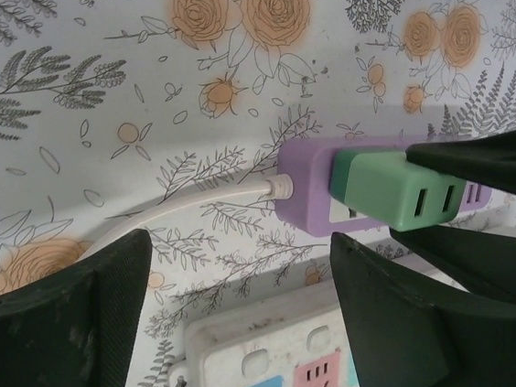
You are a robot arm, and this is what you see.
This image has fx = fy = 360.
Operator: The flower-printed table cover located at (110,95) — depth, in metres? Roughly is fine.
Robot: 0.16 metres.
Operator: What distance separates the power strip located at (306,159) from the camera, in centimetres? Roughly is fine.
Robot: It's roughly 18 centimetres from the lens.
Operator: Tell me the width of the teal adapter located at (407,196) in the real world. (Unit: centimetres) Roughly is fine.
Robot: Around 3 centimetres across.
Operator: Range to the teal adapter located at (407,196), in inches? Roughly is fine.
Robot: Estimated at 6 inches.
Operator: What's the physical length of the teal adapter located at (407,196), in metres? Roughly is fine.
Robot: It comes to about 0.06 metres.
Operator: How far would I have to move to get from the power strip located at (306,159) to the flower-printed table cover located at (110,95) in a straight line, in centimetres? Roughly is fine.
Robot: That's roughly 10 centimetres.
